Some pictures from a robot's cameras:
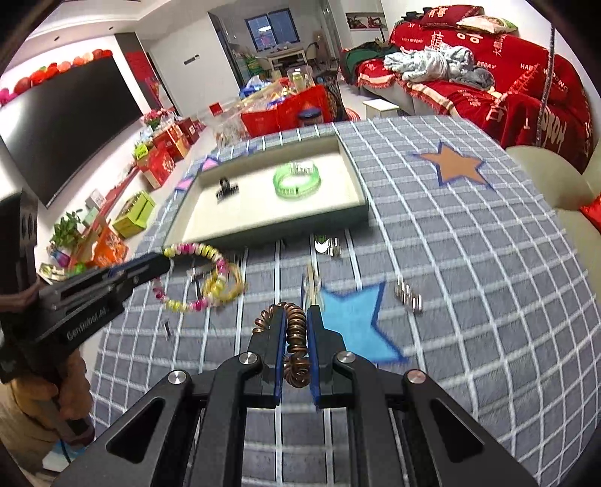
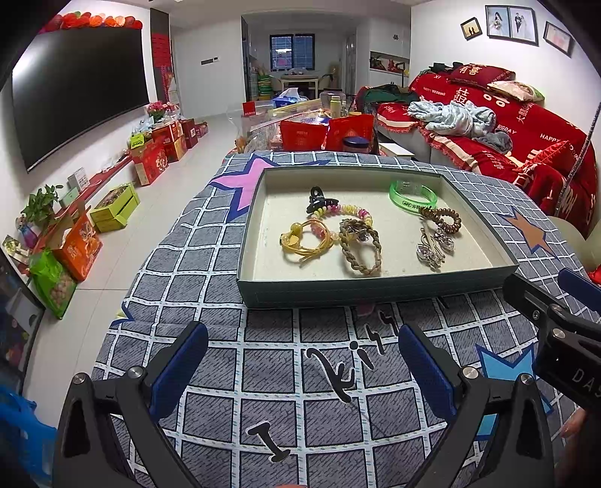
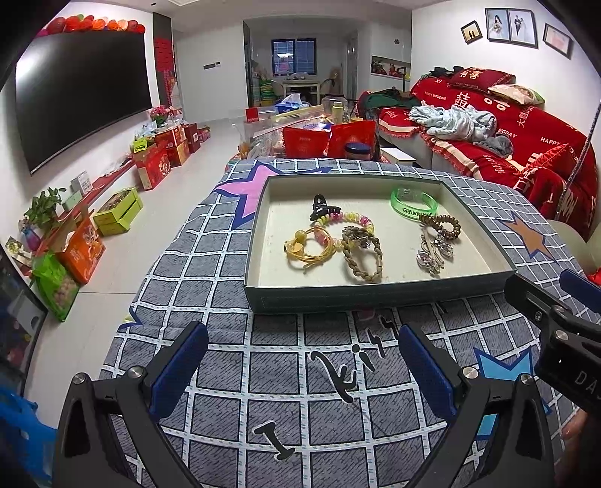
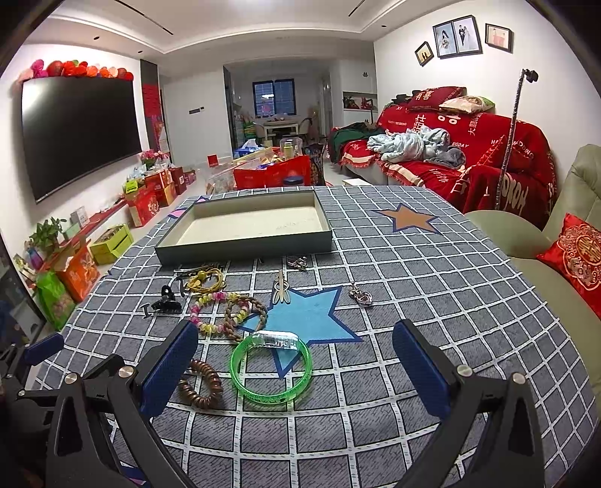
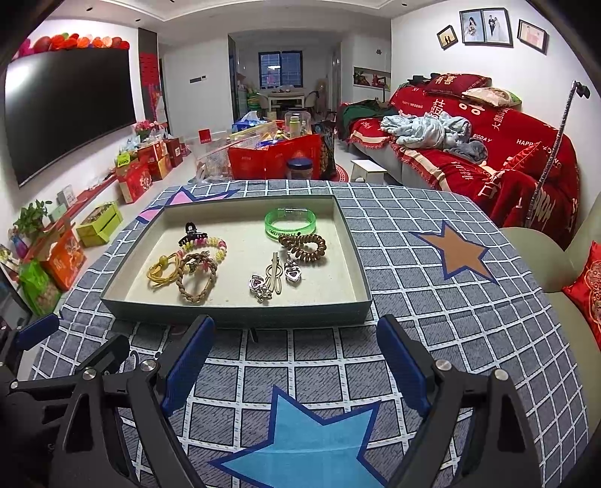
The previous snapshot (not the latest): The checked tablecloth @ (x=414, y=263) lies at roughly 31.0 cm from the camera.
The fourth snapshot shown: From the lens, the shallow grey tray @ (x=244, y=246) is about 33.7 cm away.
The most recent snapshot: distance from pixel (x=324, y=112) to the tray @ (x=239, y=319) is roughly 588.4 cm
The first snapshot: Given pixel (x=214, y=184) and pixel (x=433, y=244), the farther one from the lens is pixel (x=214, y=184).
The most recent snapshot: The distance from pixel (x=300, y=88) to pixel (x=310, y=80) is 36.6 cm.
